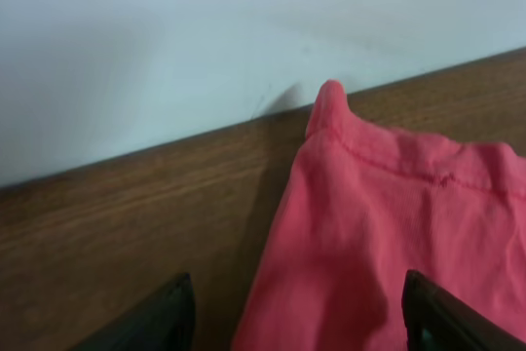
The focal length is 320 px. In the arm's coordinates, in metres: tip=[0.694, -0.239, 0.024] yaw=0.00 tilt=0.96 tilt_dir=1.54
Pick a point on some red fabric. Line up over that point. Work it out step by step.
Red fabric: at (404, 200)
Going straight down, the gripper lands at: (295, 295)
Offset right in the image: about 0.043 m
Offset up in the image: about 0.037 m
Image right, in the arm's axes = (cos(yaw), sin(yaw)) = (cos(0.00), sin(0.00)) = (1.000, 0.000)
Image up, in the arm's axes = (-sin(yaw), cos(yaw)) = (0.000, 1.000)
Move = offset right * image right + offset up * image up = 0.043 * (1.000, 0.000) + 0.037 * (0.000, 1.000) = (0.043, 0.037) m
Goal = tip + move = (0.694, -0.239) + (0.043, 0.037) = (0.737, -0.202) m
Length of the move = sqrt(0.043^2 + 0.037^2) = 0.057 m
Lined up already (within 0.02 m)? 0.057 >= 0.02, so no
